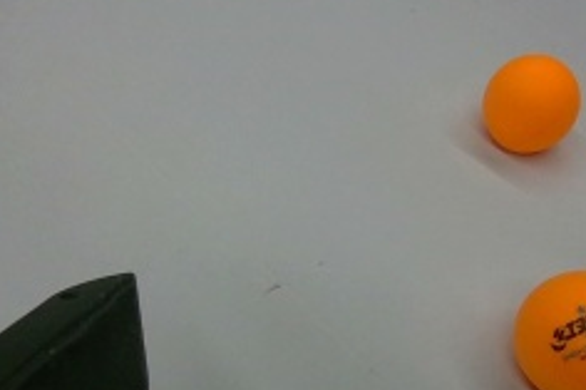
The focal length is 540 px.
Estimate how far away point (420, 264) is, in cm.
19.3
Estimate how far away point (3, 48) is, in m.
0.235
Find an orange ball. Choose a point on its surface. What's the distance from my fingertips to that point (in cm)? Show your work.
Where the fingertips would meet: at (401, 291), depth ~ 11.2 cm
Orange ball: at (530, 105), depth ~ 21.5 cm
Ahead = object depth - fingertip depth = 21.5 - 11.2 = 10.3 cm
Right of the fingertips ~ 5.9 cm
Down from the fingertips ~ -6.8 cm
Distance = sqrt(ahead**2 + right**2 + down**2) = sqrt(10.3**2 + 5.9**2 + (-6.8)**2) = 13.7 cm
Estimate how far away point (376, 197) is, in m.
0.211
